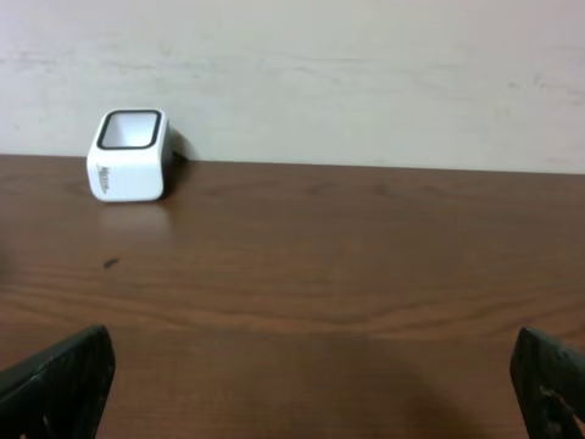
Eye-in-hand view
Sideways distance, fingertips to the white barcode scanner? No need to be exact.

21 cm to the left

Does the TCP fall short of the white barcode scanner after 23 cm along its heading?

yes

